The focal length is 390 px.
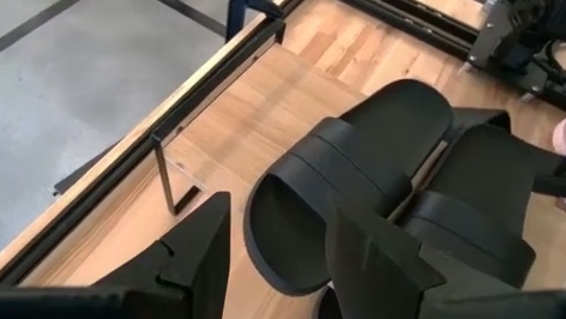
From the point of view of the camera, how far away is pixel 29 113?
1.51 meters

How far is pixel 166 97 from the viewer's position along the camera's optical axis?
5.432ft

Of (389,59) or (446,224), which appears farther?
(389,59)

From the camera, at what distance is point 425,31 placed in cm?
71.9

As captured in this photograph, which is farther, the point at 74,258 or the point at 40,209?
the point at 40,209

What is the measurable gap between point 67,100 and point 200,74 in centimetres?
126.7

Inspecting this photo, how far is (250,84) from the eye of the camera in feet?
1.37

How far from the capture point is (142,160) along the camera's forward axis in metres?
0.51

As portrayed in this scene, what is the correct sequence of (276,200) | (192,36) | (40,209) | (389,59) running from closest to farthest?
(276,200) → (389,59) → (40,209) → (192,36)

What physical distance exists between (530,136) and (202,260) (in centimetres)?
70.5

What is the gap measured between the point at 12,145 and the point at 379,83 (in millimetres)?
1444

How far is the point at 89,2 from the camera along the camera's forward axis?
6.225ft

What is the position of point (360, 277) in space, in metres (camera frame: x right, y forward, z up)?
(0.016, 0.083, -0.024)

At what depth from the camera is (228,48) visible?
633mm

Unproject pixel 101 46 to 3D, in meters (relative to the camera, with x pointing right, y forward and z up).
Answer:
(-0.867, 1.760, 0.541)

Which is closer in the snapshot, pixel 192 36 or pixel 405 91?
pixel 405 91

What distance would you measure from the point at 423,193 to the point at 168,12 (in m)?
1.94

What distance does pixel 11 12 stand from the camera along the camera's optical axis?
178.3 cm

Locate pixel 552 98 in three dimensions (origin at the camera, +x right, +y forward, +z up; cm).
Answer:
(44.3, 67.6, 10.1)

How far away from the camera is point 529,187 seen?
1.212ft

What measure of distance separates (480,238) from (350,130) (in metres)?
0.12

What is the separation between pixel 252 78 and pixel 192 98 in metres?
0.08

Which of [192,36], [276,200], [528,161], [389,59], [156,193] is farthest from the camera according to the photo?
[192,36]
